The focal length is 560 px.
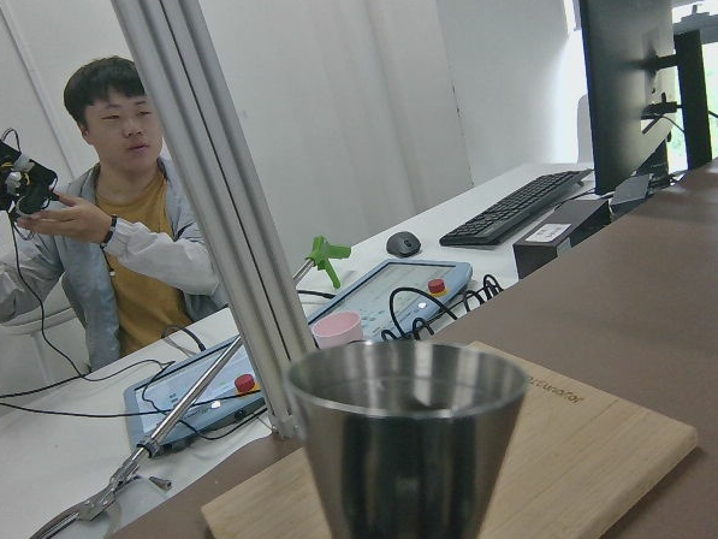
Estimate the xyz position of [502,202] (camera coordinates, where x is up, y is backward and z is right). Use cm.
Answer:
(16.2, -136.3, 34.7)

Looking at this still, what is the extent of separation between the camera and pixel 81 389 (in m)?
1.063

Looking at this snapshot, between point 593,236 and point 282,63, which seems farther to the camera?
point 282,63

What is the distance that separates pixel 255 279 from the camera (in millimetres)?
513

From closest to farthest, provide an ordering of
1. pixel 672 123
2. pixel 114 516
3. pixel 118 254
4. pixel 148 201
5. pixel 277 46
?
pixel 114 516 → pixel 672 123 → pixel 118 254 → pixel 148 201 → pixel 277 46

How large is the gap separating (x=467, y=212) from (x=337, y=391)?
1363mm

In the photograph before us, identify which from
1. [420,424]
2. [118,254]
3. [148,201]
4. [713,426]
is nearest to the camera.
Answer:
[420,424]

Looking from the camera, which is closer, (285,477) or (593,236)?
(285,477)

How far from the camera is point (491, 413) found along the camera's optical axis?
0.308 feet

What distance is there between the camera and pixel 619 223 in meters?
0.856

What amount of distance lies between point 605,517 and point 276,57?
250.3 cm

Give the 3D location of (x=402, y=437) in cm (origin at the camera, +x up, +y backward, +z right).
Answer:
(-2.8, -9.3, 0.7)

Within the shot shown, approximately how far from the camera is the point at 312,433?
0.099 m

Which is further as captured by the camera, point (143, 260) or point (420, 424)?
point (143, 260)

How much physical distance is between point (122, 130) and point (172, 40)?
34.59 inches

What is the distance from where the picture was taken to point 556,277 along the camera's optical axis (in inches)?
29.41

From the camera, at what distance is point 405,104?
246.9cm

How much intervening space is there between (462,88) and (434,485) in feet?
7.681

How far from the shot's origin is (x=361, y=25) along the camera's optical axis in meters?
2.435

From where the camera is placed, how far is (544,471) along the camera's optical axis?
42.2 centimetres

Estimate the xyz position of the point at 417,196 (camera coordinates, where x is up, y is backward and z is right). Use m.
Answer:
(0.347, -2.666, 0.280)

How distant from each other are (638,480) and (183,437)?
0.580 metres

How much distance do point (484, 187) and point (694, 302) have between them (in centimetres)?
105.2
